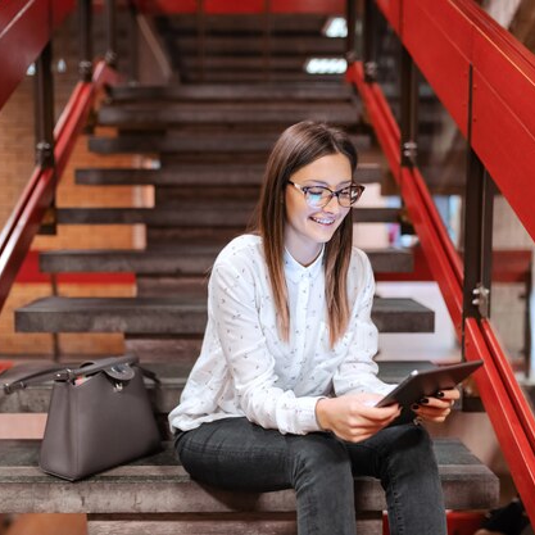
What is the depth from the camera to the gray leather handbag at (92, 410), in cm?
189.2
